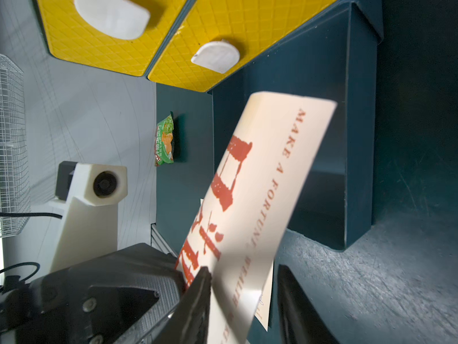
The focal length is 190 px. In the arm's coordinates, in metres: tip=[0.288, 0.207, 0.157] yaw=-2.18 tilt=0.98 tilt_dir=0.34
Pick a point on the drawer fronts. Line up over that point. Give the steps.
Drawer fronts: pixel (256, 38)
Where the gripper would land: (239, 279)
Error right in the image: about -0.036 m (as if seen from straight overhead; perspective puts the point's pixel right of the landing spot)
Error up in the image: about 0.153 m
Image right, in the arm's axes = (cos(yaw), sin(yaw)) = (cos(-2.18), sin(-2.18)) = (-0.572, -0.820)
Image up, in the arm's axes = (-sin(yaw), cos(yaw)) = (0.820, -0.572)
Move = error right * image right + error up * image up = -0.036 * (-0.572, -0.820) + 0.153 * (0.820, -0.572) = (0.146, -0.058) m
New position = tip + move = (0.288, 0.207) + (0.146, -0.058) = (0.434, 0.149) m
Distance to move = sqrt(0.146^2 + (-0.058)^2) = 0.157 m
Lined up already (within 0.02 m)? 0.157 >= 0.02, so no
